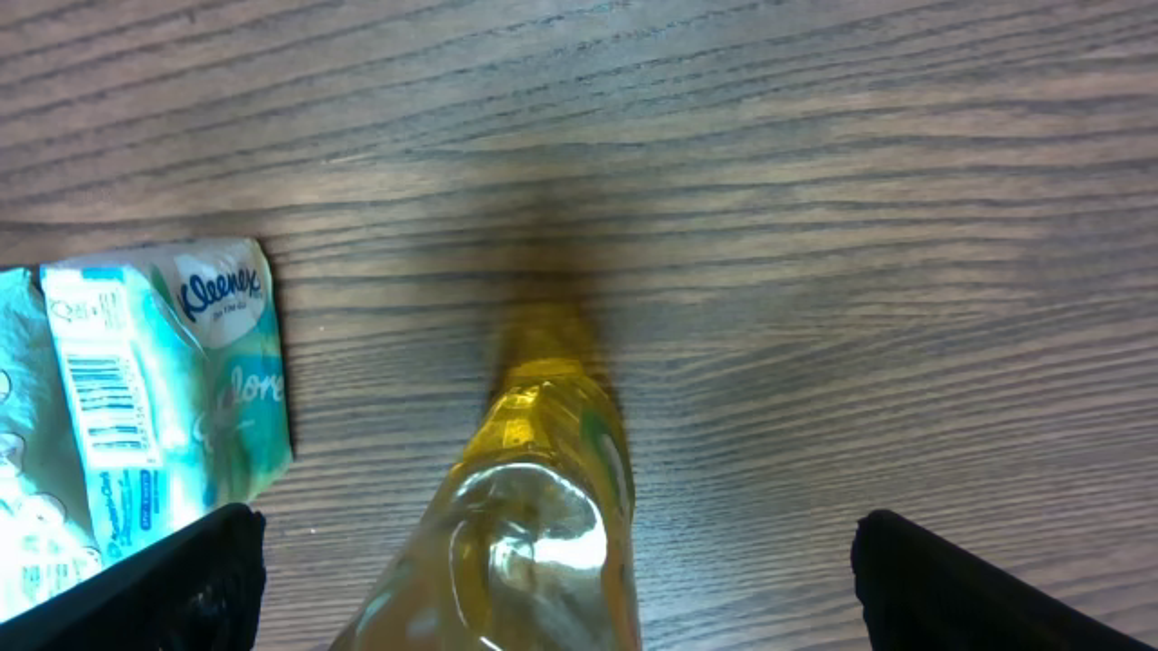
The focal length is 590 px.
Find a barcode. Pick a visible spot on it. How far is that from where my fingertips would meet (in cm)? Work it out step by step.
Where the fingertips would meet: at (572, 538), depth ≈ 9.5 cm
Barcode: at (111, 400), depth ≈ 13.0 cm
Forward = object depth - fingertip depth = 13.0 - 9.5 = 3.5 cm
Right of the fingertips ≈ -10.3 cm
Down from the fingertips ≈ -1.7 cm
Distance = √(forward² + right² + down²) = √(3.5² + (-10.3)² + (-1.7)²) = 11.0 cm
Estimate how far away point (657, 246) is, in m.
0.172
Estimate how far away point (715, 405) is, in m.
0.185
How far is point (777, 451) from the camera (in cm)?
18.9
